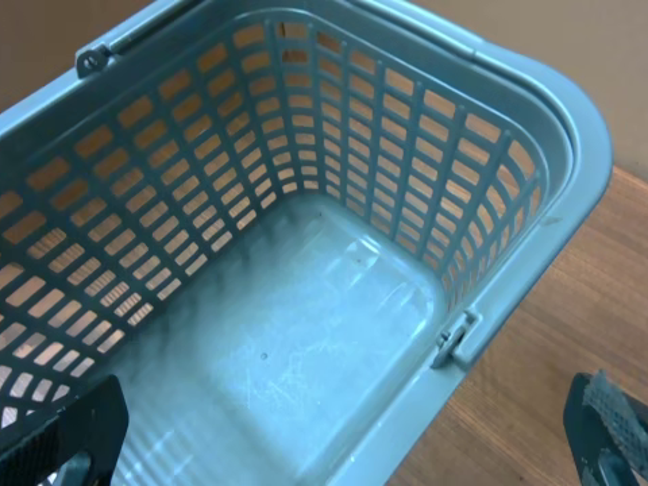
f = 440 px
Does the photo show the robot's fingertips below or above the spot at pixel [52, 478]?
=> The robot's fingertips appear above the spot at pixel [52, 478] in the photo.
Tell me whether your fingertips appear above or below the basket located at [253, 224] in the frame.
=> In the frame, the fingertips are below the basket located at [253, 224].
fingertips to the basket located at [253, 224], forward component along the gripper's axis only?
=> About 15.0 inches along the axis.
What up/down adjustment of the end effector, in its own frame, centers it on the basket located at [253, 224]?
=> It's 4.9 inches down.
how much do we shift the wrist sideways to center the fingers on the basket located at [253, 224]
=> Should be 4.2 inches to the left.
